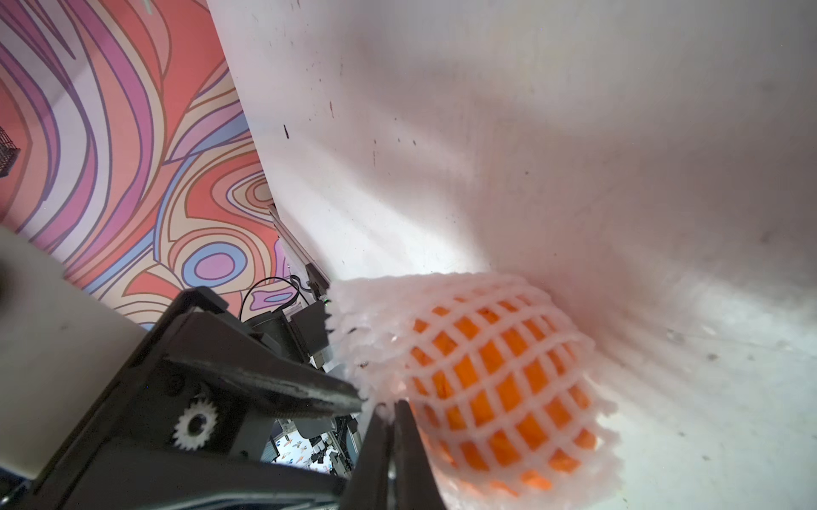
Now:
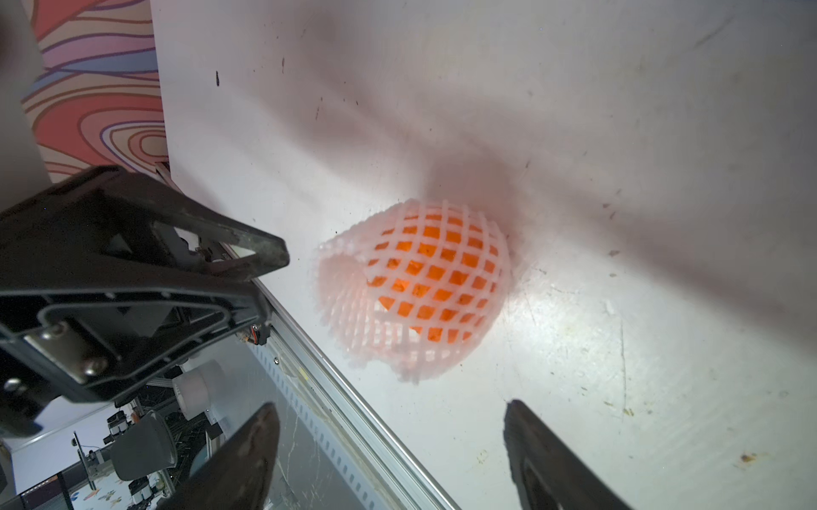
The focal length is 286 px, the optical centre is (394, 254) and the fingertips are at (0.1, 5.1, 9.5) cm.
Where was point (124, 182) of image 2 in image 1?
[187, 335]
